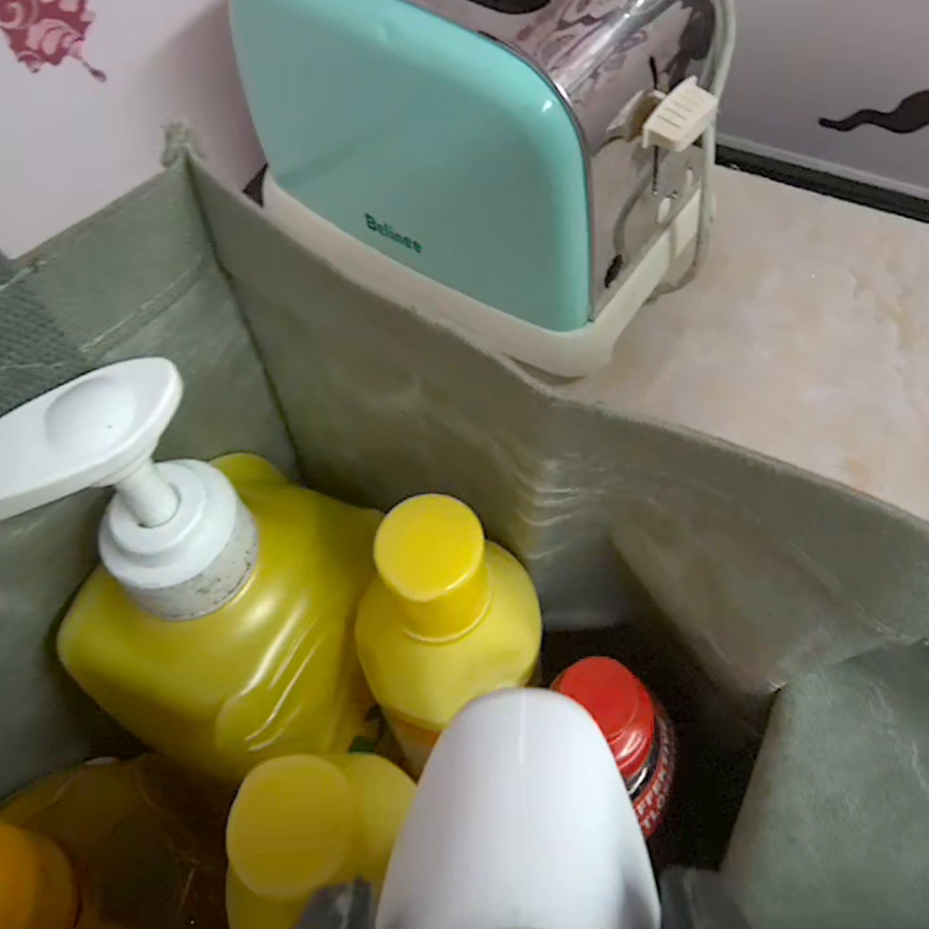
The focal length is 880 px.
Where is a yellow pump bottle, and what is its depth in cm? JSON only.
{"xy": [205, 645], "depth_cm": 22.5}
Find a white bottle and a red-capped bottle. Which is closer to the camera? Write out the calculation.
White bottle: at (521, 870), depth ~ 8.3 cm
Red-capped bottle: at (635, 711), depth ~ 23.9 cm
Comparison: 8.3 < 23.9
Closer: white bottle
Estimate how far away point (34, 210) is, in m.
0.535
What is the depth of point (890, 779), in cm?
19.1
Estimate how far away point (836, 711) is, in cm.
20.2
